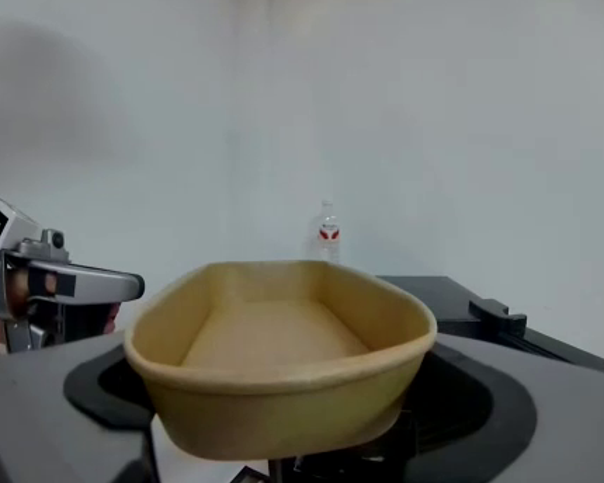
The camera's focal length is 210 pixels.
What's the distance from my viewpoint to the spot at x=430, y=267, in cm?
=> 55.4
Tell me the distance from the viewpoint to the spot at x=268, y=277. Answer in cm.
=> 15.7
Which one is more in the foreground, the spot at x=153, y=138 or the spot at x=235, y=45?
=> spot at x=153, y=138
